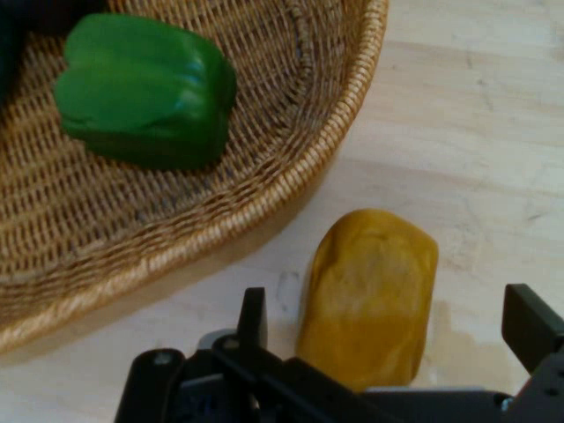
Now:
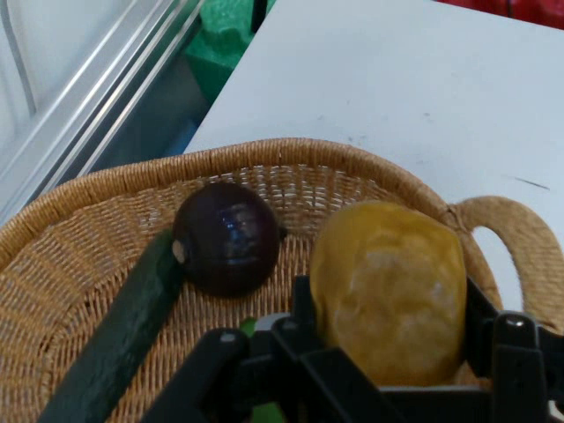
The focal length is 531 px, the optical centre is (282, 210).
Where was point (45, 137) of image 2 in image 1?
out of view
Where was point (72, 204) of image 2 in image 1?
out of view
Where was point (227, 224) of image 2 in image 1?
out of view
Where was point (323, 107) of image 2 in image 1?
out of view
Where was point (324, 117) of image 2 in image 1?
out of view
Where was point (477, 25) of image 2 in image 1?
out of view
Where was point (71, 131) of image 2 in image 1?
out of view
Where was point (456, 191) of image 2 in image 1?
out of view
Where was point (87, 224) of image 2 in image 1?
out of view
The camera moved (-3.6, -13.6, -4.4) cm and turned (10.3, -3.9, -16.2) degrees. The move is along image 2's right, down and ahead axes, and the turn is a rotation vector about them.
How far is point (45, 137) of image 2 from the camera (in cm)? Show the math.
Match in image 1: out of view, so can't triangulate
Estimated depth ≈ 48.5 cm
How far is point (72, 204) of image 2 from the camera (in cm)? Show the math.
Match in image 1: out of view, so can't triangulate
Estimated depth ≈ 37.4 cm
